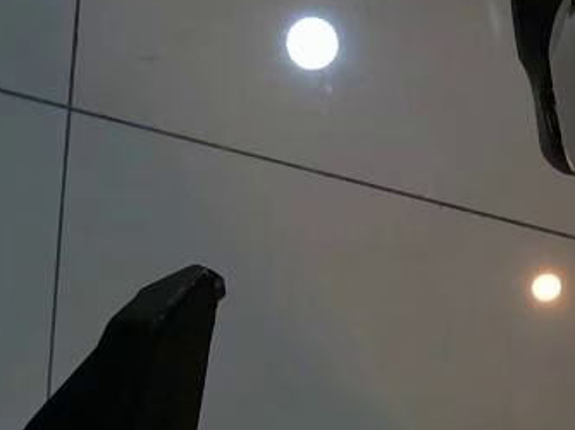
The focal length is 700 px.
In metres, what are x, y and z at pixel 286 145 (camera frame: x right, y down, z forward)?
(0.001, -0.065, 0.647)

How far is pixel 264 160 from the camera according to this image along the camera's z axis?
25.88 inches

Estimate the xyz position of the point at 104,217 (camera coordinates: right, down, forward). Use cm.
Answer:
(-17.6, 0.2, 71.2)

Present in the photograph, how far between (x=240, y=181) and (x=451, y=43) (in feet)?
0.762

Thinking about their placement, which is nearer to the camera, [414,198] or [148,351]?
[148,351]

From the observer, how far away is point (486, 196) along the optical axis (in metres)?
0.628

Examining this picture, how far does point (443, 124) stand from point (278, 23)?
0.556 ft

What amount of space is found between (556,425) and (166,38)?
54.4 cm

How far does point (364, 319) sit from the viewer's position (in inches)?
27.37

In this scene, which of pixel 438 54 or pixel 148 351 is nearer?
pixel 148 351

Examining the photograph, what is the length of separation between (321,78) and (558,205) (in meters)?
0.245

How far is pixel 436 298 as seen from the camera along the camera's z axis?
0.673 meters

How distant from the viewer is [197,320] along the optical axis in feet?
0.340

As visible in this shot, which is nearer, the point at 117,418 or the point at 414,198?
the point at 117,418

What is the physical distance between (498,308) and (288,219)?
22.1 cm

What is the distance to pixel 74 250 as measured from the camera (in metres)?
0.732

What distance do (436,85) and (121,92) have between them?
0.287 meters

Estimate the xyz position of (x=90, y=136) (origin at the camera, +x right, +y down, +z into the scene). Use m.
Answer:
(-0.183, -0.075, 0.686)

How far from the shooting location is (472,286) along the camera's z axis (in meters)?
0.662

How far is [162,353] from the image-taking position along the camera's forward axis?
8.6 centimetres

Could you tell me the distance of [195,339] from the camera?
103 millimetres
